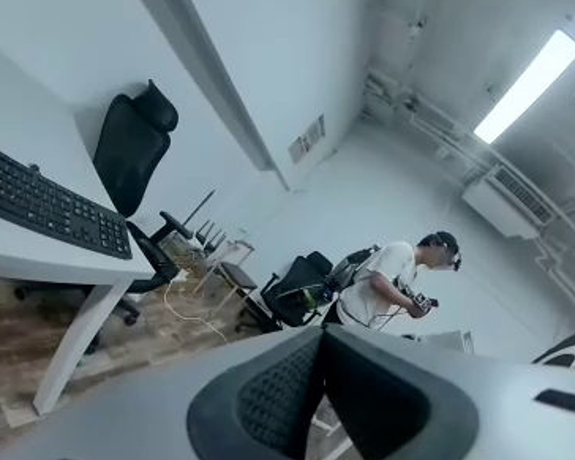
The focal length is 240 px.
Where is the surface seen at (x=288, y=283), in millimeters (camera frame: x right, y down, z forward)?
(2, 579, 2552)

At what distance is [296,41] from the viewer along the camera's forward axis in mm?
1359

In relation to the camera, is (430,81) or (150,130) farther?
(430,81)

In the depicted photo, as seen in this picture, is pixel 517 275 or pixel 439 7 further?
pixel 517 275

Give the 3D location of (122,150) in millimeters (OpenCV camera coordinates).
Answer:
(-814, -370, 1037)

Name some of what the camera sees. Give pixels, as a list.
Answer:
- keyboard (16, 188)

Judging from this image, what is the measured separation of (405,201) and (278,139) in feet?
5.65

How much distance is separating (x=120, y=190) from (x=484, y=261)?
3.55m

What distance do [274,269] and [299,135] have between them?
1532 millimetres

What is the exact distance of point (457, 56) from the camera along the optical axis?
1419 millimetres

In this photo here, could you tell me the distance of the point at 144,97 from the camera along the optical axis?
0.99 m

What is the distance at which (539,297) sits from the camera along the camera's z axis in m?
2.07

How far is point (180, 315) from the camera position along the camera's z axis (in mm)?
1718

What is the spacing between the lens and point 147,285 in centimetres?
104.3

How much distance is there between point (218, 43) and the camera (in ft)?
3.39

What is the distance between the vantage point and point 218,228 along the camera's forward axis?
2533 millimetres

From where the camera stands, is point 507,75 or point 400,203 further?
point 400,203

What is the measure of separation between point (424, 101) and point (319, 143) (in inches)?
49.01
